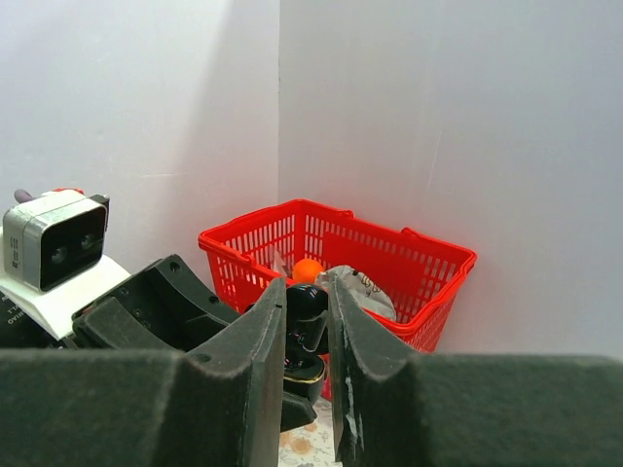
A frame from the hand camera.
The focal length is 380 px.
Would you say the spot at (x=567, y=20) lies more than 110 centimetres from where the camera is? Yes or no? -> no
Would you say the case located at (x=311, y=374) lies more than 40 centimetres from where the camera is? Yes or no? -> no
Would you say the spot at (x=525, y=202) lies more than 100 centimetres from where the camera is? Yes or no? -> no
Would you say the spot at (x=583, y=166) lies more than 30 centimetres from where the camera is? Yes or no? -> yes
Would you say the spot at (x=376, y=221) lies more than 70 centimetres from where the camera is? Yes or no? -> yes
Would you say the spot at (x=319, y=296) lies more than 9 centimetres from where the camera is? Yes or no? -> yes
